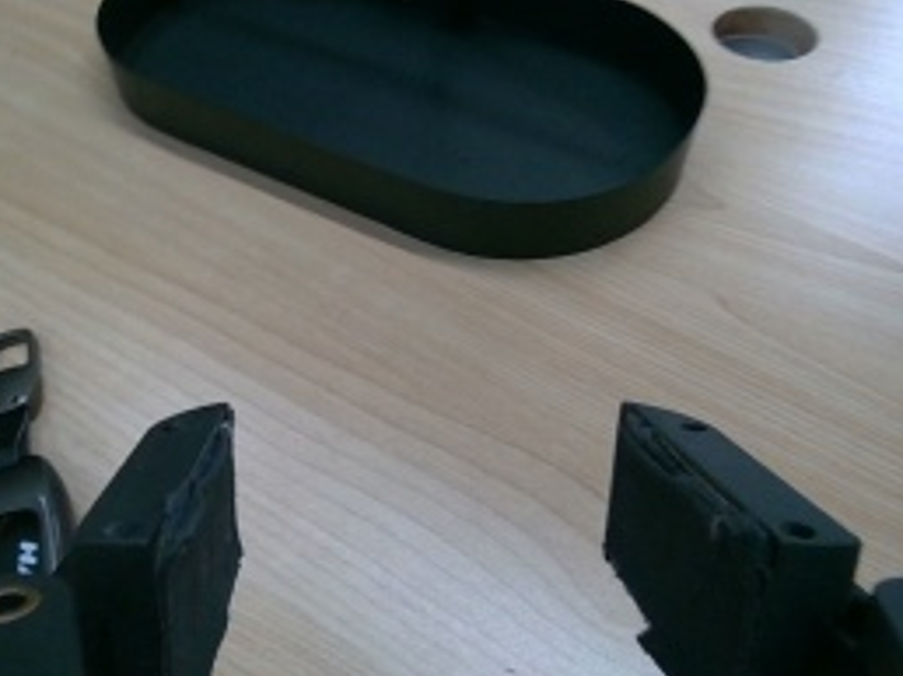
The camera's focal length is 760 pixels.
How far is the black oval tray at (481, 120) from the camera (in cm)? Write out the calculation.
Actual size ≈ 24.1 cm
Opposite edges: (159, 127), (691, 127)
Apparent size = 691 - 159 = 532 px
Depth = focal length * actual size / apparent size = 760 * 24.1 / 532 = 34.4 cm
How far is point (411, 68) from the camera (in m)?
0.375
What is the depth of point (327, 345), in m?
0.285
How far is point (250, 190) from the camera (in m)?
0.336
